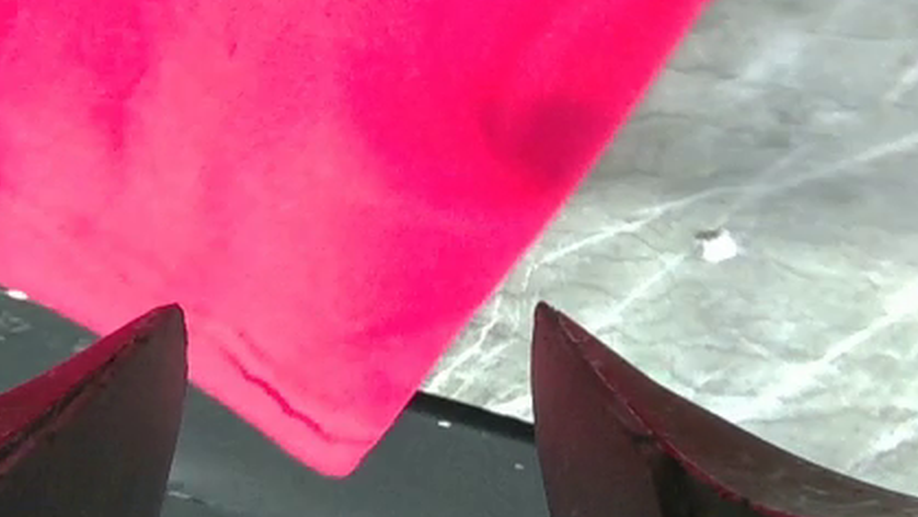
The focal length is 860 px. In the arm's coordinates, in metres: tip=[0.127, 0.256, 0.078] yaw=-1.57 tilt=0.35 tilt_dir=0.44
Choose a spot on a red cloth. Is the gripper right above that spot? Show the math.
Red cloth: pixel (248, 16)
Going straight down, the gripper lands at: (408, 160)
Offset right in the image ≈ -0.037 m
Offset up in the image ≈ 0.032 m
Image right, in the arm's axes = (cos(yaw), sin(yaw)) = (cos(-1.57), sin(-1.57)) = (0.001, -1.000)
Image up, in the arm's axes = (-sin(yaw), cos(yaw)) = (1.000, 0.001)
Move = offset right × image right + offset up × image up = -0.037 × (0.001, -1.000) + 0.032 × (1.000, 0.001) = (0.032, 0.037) m
Target = tip + move = (0.127, 0.256) + (0.032, 0.037) = (0.159, 0.293) m
Length of the move = √(0.032² + 0.037²) = 0.049 m
Lined up (within 0.02 m)? 0.049 ≥ 0.02, so no
